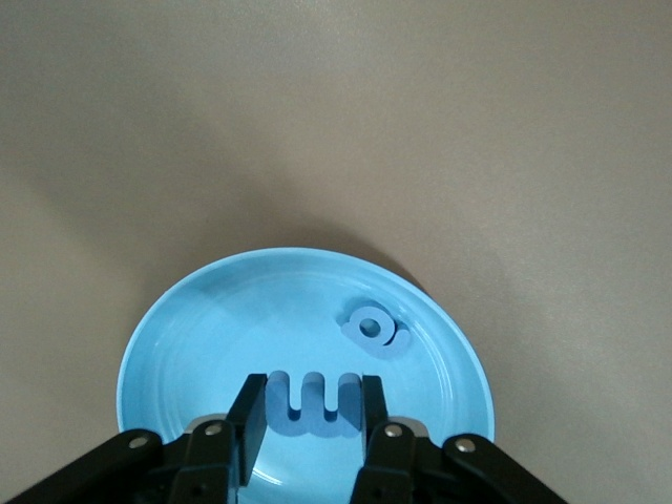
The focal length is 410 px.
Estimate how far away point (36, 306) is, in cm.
23.4
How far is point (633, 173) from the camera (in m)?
0.191
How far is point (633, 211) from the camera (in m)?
0.195
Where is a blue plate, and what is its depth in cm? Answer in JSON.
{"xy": [269, 310], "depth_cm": 21.7}
